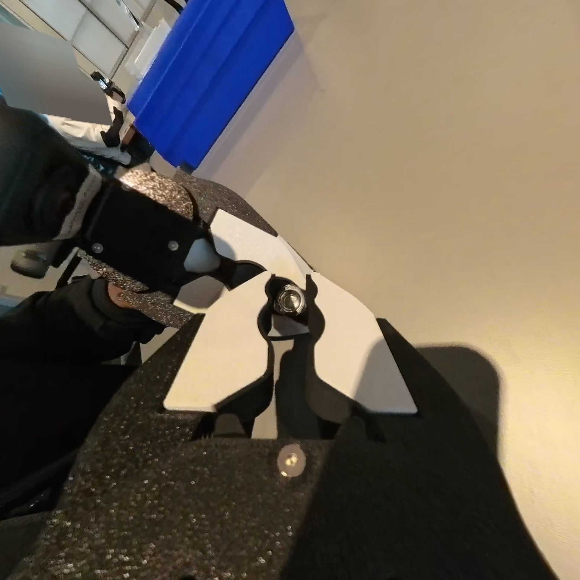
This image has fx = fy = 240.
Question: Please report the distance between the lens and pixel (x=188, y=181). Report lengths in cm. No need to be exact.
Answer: 15 centimetres.

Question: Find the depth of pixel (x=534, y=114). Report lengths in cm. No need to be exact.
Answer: 14 centimetres.

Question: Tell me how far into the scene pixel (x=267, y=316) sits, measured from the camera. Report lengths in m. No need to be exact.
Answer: 0.10 metres.

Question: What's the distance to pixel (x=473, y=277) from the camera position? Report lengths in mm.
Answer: 131 millimetres.

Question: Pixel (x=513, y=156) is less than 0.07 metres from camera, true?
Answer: No.

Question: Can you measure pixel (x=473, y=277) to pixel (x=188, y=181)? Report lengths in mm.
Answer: 173 millimetres.

